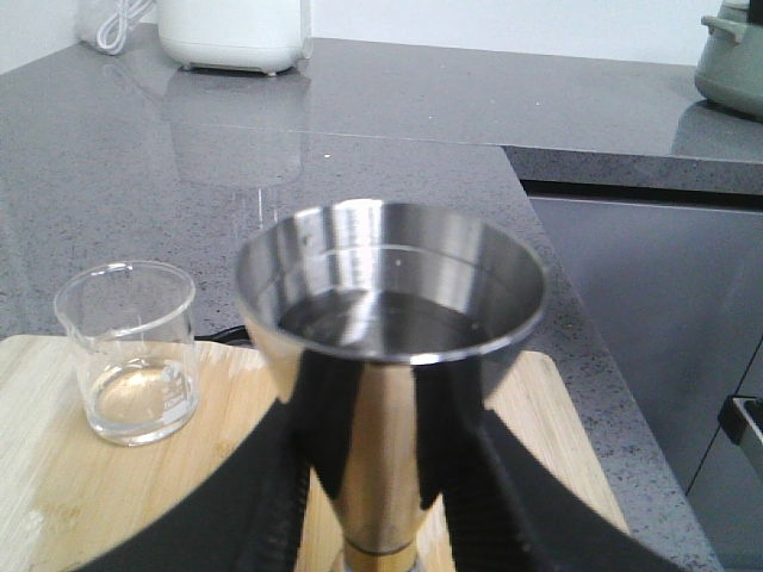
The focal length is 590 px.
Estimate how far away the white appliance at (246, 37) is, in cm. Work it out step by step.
True span ~ 20.8 cm
Edges: (160, 37), (309, 37)
Apparent span = 309 - 160 = 149 px
Depth = focal length * true span / apparent span = 590 * 20.8 / 149 = 82.4 cm
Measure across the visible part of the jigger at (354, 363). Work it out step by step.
True span ~ 4.0 cm
Edges: (240, 306), (478, 426)
Apparent span = sqrt((478 - 240)**2 + (426 - 306)**2) = 267 px
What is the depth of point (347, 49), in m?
1.094
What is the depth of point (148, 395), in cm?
23.8
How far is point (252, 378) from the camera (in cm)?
28.1
